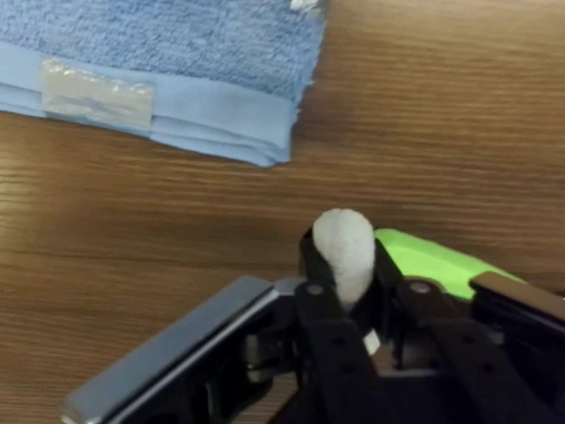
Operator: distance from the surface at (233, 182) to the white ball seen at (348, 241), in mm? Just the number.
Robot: 89
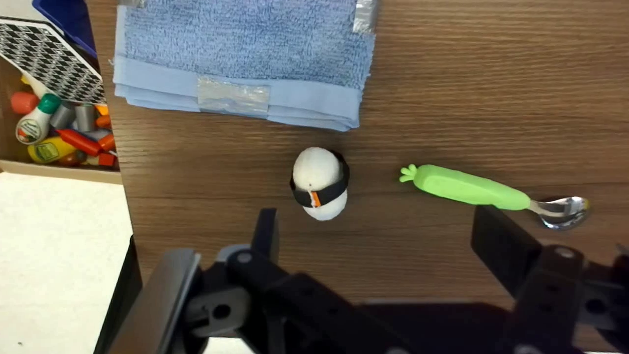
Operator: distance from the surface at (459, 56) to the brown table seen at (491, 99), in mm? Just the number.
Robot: 38
